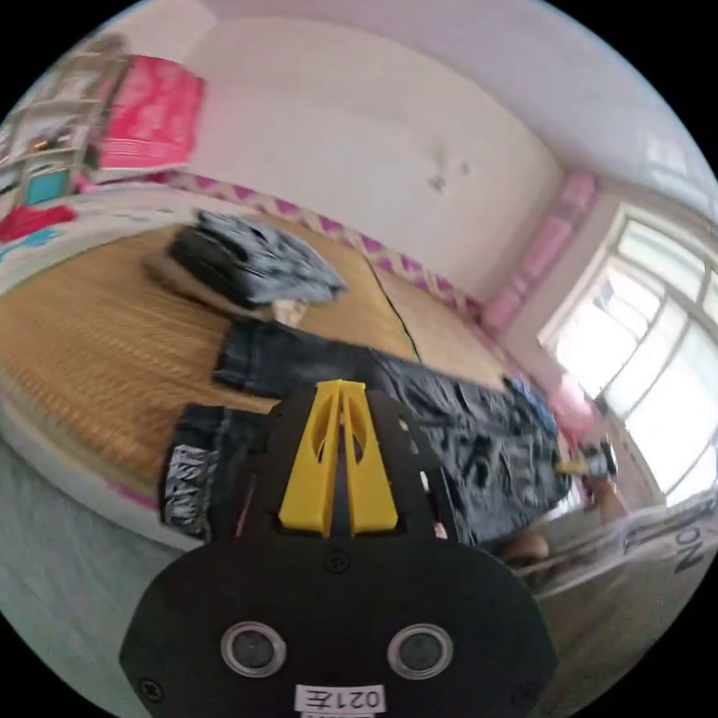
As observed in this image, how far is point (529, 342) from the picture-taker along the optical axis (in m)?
2.600

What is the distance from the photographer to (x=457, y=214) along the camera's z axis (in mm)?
2550

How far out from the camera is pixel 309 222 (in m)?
2.423

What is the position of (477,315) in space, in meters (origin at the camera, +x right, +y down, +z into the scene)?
(1.834, -0.696, 3.417)

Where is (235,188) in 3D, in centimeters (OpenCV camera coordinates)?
(-130.8, -190.5, 201.1)

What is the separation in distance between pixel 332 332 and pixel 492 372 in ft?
4.280

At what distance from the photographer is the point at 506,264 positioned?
2.947 metres

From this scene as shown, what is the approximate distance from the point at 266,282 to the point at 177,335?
9.44 inches

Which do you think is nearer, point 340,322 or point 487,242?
point 340,322

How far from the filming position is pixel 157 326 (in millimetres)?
386

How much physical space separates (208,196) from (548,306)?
4226mm

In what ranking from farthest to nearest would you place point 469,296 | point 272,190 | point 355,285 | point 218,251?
point 469,296, point 272,190, point 355,285, point 218,251

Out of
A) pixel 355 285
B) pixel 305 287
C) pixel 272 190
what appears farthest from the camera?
pixel 272 190

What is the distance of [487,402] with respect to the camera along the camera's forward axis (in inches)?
36.11

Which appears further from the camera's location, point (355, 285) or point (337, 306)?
point (355, 285)

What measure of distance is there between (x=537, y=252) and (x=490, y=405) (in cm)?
296.1

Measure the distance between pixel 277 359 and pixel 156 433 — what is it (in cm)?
27.6

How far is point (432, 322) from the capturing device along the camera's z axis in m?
1.641

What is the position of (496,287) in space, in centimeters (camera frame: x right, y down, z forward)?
(205.6, -109.1, 315.4)

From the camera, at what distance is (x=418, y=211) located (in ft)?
8.238

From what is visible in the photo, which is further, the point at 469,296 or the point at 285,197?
the point at 469,296

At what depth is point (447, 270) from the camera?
9.816ft

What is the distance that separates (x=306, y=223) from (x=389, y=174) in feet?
3.599
